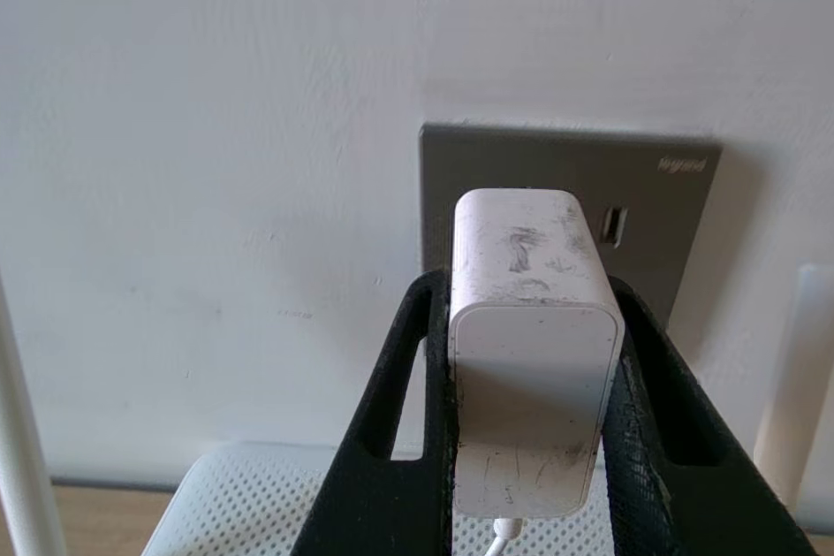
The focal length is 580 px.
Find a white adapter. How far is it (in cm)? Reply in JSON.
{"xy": [534, 341], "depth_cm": 9.6}
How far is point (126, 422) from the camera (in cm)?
26.9
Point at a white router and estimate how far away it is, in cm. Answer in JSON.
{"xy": [242, 518], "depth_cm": 23.9}
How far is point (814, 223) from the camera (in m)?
0.189
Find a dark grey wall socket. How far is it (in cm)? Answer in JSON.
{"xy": [666, 209], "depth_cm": 18.1}
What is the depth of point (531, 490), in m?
0.118
